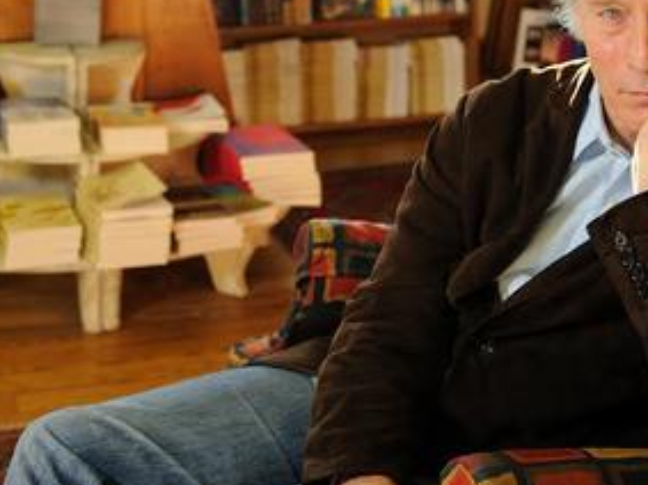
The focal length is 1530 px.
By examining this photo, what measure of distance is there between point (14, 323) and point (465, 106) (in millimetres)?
1901

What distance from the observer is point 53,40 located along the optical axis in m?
3.48

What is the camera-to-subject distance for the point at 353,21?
481cm

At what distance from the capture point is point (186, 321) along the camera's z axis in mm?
3495

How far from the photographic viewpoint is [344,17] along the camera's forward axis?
4.80 meters

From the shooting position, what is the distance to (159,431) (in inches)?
69.3

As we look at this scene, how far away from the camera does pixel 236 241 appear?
3521 millimetres

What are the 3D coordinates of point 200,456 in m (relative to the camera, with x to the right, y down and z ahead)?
(-0.14, 0.25, 1.75)

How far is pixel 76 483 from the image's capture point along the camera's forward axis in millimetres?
1704

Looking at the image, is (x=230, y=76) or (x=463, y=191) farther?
(x=230, y=76)

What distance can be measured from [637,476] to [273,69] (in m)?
3.42

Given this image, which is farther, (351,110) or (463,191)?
(351,110)

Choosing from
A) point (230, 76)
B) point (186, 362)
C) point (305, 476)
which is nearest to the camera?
point (305, 476)

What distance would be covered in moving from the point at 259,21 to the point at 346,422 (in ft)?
10.4

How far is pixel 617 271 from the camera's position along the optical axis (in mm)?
1559

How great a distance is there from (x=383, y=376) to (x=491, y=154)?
0.28 metres

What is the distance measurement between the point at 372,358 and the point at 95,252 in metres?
1.72

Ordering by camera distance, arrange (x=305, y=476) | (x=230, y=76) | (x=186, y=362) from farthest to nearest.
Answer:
(x=230, y=76)
(x=186, y=362)
(x=305, y=476)

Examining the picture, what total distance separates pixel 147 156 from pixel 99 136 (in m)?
0.22

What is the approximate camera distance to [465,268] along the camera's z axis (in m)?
1.74

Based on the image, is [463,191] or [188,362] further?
[188,362]

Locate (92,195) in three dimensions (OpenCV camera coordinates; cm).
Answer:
(-51, -10, 338)

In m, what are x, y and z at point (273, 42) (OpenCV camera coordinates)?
(-0.16, -0.62, 4.73)
